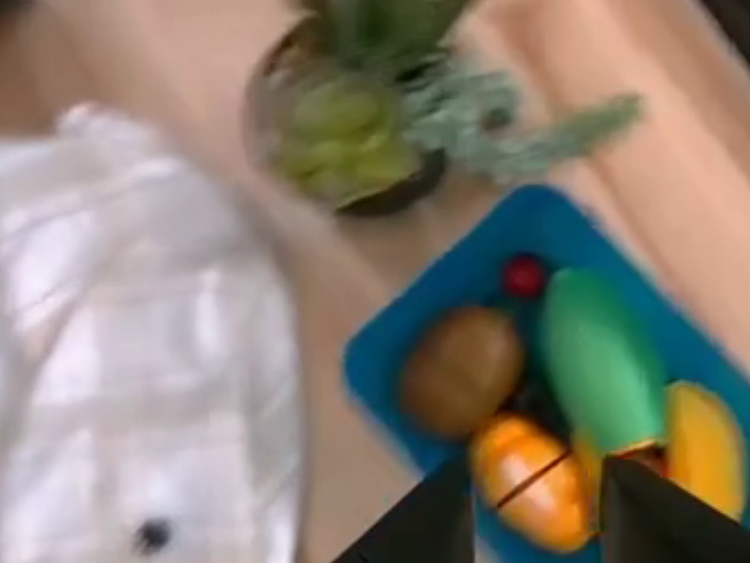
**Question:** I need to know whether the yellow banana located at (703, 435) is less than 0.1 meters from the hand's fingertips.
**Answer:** No.

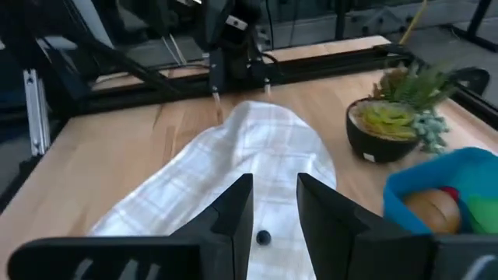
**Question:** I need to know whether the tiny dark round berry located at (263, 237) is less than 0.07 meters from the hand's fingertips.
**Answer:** No.

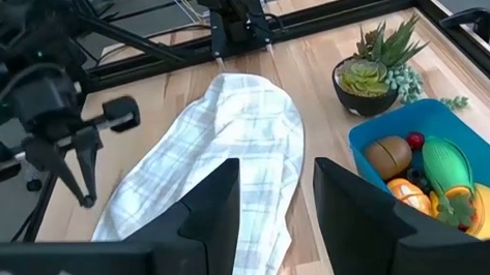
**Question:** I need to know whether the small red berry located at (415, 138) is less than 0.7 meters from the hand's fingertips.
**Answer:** Yes.

